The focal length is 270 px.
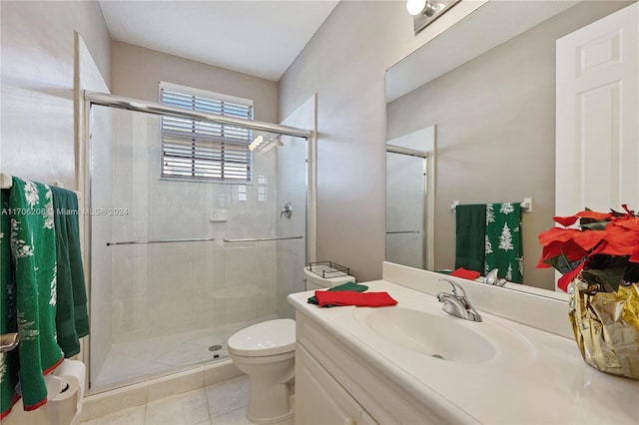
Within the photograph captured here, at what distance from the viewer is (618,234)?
506 millimetres

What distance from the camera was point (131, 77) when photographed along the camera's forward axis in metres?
2.34

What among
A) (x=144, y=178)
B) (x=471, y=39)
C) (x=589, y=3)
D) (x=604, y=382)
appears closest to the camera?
(x=604, y=382)

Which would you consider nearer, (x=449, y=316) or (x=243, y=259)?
(x=449, y=316)

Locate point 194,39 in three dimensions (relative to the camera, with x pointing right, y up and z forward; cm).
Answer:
(-105, 145, 224)

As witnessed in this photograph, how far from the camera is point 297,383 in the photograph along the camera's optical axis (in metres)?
1.08

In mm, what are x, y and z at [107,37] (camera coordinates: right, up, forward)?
(-1682, 1389, 2113)

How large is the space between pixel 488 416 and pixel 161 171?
246 cm

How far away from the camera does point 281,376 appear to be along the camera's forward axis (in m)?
1.48

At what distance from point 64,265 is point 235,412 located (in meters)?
1.18

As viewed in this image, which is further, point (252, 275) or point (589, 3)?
point (252, 275)

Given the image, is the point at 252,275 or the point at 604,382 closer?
the point at 604,382

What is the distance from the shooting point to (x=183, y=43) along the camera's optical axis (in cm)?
229

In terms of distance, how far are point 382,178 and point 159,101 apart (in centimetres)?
222

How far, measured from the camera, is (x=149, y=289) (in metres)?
2.22

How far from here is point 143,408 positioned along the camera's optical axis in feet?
5.13

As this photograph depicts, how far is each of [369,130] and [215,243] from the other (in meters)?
1.58

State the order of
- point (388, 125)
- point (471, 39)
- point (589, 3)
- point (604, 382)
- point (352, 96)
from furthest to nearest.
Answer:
point (352, 96), point (388, 125), point (471, 39), point (589, 3), point (604, 382)

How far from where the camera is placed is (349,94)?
5.75 ft

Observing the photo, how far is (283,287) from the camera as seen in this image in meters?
2.41

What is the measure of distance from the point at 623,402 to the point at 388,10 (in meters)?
1.72

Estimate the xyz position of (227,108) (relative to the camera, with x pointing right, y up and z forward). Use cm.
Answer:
(-96, 108, 277)

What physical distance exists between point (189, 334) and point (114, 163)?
1.51m
